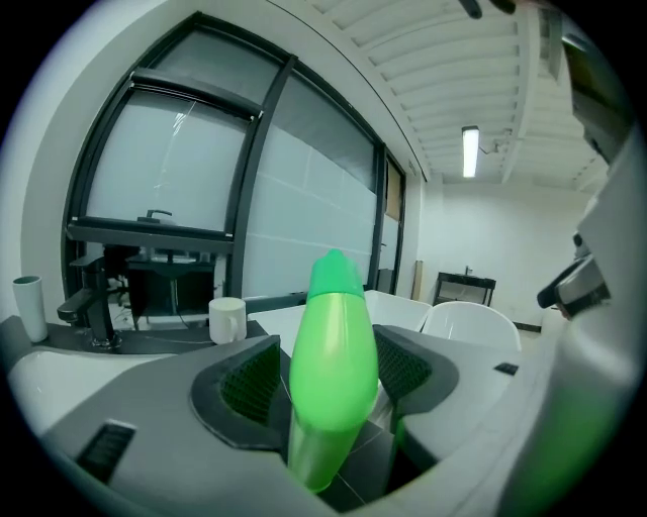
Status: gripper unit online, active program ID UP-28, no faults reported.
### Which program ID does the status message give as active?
UP-28

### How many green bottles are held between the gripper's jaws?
There is one green bottle between the jaws.

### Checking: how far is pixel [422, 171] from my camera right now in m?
Approximately 2.39 metres.

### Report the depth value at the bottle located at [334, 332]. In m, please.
The depth is 0.06 metres.

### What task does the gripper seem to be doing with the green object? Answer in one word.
Grasping

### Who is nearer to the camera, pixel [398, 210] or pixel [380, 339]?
Pixel [380, 339].

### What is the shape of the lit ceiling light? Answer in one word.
Rectangular

